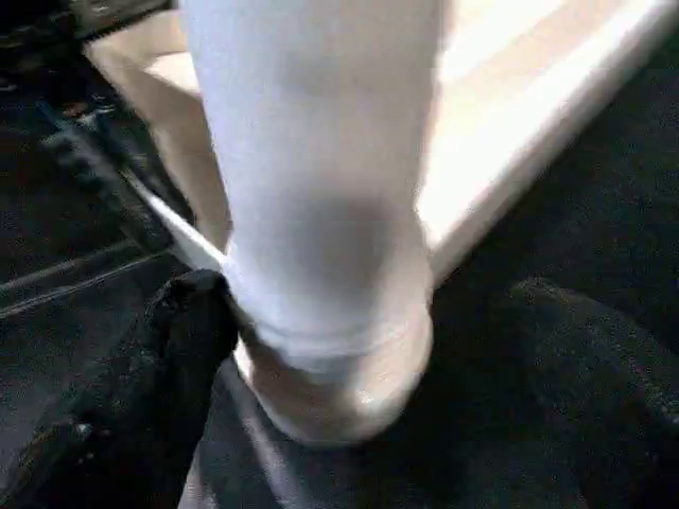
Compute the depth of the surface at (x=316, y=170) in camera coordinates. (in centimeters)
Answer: Around 6 cm.
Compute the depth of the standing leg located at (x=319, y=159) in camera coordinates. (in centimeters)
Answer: Around 6 cm.
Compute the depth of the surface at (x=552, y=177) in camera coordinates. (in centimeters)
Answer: Around 21 cm.
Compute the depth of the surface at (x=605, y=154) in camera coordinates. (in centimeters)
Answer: Around 22 cm.
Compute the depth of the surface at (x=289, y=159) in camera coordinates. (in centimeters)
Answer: Around 6 cm.
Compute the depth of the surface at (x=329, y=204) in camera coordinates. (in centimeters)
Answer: Around 7 cm.
